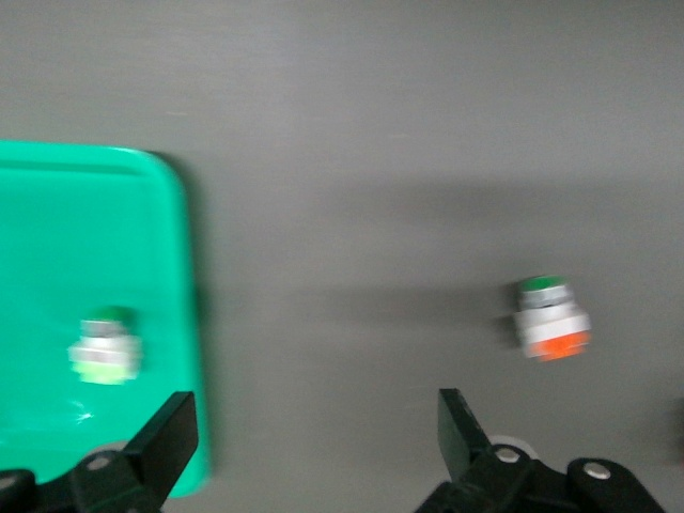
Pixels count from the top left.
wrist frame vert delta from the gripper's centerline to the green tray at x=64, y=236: up by 6.7 cm
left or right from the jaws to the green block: left
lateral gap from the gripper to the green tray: left by 22.6 cm
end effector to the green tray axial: 18.7 cm
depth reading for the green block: 34.8 cm
